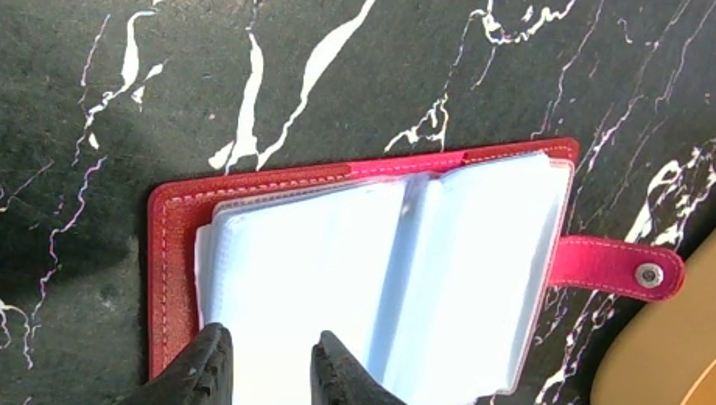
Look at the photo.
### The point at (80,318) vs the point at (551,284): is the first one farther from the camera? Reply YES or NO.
NO

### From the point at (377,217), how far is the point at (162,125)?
about 69 mm

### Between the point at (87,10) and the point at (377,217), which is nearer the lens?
the point at (87,10)

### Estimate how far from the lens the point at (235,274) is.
about 165 mm

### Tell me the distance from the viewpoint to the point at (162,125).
about 149 mm

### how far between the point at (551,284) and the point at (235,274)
about 154 mm

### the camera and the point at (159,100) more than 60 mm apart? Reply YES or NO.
YES

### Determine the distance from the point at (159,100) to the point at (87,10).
about 24 mm

